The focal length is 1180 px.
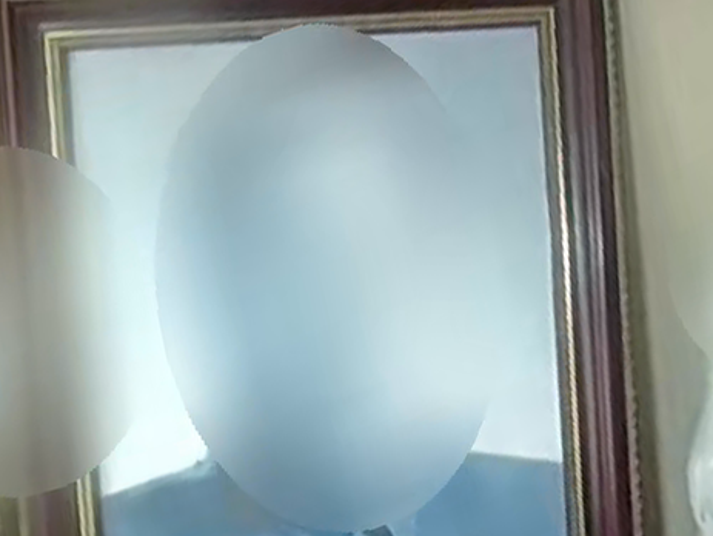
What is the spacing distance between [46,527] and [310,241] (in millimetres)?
200

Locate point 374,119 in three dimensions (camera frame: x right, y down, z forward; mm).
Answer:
(9, -75, 604)

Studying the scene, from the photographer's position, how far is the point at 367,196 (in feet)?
2.000

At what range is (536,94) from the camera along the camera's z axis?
620mm

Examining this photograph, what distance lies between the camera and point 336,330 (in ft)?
2.014

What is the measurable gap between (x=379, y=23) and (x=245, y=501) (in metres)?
0.253

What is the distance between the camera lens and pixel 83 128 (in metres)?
0.610

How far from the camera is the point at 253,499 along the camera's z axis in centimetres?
60.2

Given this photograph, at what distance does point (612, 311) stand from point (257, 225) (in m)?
0.190

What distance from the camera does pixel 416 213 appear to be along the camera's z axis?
2.002 feet

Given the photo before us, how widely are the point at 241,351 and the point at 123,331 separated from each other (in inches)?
2.38

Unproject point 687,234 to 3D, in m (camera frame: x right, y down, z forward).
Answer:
(0.188, -0.019, 0.669)

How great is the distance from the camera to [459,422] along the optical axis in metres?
0.605

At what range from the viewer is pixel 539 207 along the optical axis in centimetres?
62.2

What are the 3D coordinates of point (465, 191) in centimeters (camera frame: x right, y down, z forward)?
(5.7, -3.9, 61.2)

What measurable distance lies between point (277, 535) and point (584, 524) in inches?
6.40

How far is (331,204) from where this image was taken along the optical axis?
2.004 feet

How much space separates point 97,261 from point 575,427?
0.263 m
